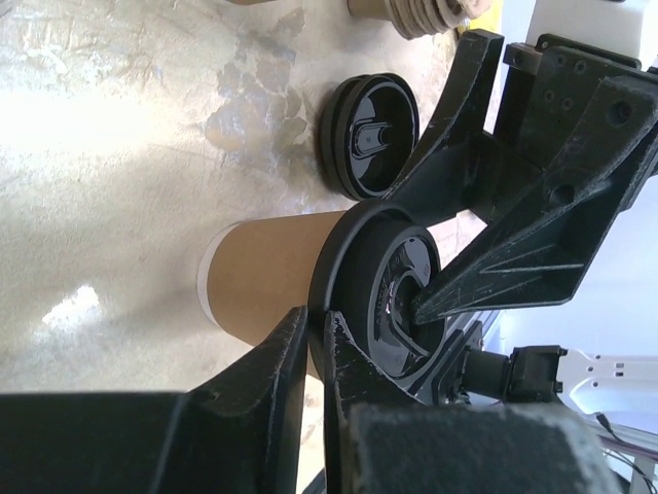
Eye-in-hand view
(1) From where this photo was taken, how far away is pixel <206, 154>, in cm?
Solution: Approx. 20.5 cm.
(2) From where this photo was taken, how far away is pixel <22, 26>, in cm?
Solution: Approx. 13.8 cm.
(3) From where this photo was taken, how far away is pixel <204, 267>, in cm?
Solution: Approx. 20.7 cm.
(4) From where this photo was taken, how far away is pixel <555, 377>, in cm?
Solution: Approx. 48.6 cm.
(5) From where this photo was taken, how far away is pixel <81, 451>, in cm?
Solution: Approx. 3.0 cm.
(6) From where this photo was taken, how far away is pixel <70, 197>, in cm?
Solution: Approx. 15.5 cm.
